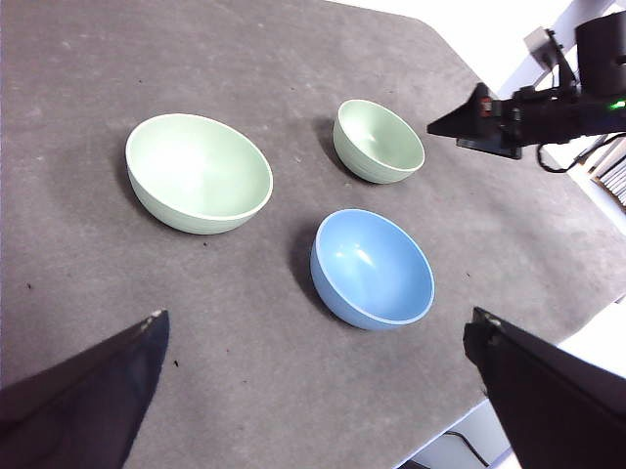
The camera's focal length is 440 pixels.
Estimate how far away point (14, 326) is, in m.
0.320
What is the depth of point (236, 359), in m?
0.380
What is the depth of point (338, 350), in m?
0.432
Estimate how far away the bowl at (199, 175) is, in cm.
42.8
